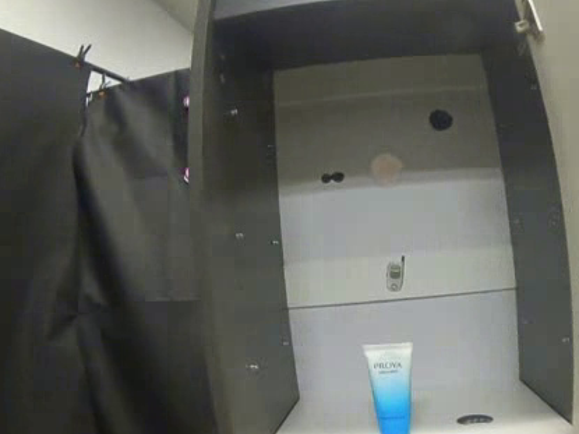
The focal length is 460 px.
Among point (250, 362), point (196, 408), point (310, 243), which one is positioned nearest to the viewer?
point (250, 362)

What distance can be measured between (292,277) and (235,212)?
7.90 inches

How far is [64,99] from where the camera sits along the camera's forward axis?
1.209 m

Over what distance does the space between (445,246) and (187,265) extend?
62.8 centimetres

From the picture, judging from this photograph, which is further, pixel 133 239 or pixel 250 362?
pixel 133 239

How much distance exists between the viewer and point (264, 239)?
0.580 metres

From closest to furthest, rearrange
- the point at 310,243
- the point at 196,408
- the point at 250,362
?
the point at 250,362
the point at 310,243
the point at 196,408

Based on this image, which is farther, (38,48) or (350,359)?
(38,48)

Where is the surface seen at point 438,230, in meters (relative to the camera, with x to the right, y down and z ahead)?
(0.208, 0.019, 0.619)

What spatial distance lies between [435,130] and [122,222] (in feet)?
2.610

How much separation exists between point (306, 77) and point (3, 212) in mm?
774

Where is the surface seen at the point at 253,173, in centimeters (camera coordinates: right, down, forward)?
(-4.6, -6.2, 56.7)

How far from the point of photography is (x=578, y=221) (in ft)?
1.051

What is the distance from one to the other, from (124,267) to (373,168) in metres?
0.686

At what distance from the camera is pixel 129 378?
0.964 meters

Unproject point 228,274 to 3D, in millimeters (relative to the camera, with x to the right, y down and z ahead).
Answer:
(-61, 62, 442)

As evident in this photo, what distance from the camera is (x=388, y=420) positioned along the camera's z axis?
39.6 cm

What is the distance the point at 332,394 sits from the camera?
60.6cm

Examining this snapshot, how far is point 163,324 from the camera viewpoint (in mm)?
985

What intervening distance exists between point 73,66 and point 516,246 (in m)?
1.363

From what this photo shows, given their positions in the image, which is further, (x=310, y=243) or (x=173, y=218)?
(x=173, y=218)

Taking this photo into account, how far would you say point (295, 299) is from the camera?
2.105 ft

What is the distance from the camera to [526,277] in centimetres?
52.5
